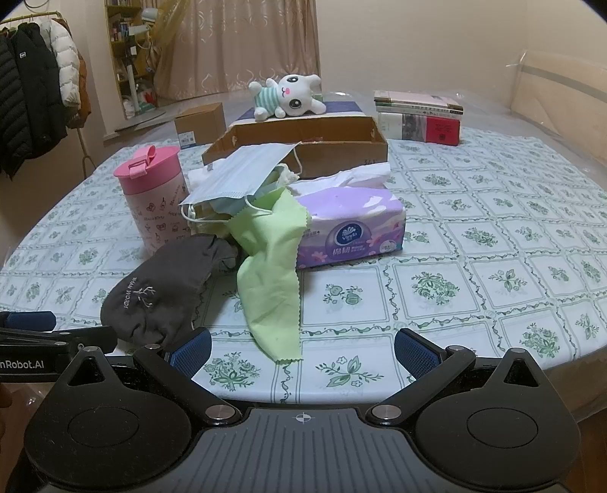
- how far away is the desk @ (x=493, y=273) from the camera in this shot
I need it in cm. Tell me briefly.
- In this image, the depth of the desk @ (x=493, y=273) is roughly 27.9 centimeters.
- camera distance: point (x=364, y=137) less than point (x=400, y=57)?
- Yes
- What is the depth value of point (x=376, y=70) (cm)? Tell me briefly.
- From the lens, point (x=376, y=70) is about 123.4 centimeters away.
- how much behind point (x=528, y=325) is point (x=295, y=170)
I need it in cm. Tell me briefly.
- The extra depth of point (x=295, y=170) over point (x=528, y=325) is 26.1 centimeters.
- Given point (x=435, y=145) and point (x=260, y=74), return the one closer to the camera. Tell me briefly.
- Of point (x=435, y=145) and point (x=260, y=74), the lower depth value goes to point (x=435, y=145).
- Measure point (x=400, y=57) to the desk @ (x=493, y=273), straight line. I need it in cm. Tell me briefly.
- A straight line from point (x=400, y=57) to the desk @ (x=493, y=273) would be 146.0 centimeters long.
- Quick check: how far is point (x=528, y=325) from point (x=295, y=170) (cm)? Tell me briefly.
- The distance separating point (x=528, y=325) and point (x=295, y=170) is roughly 42.3 centimeters.
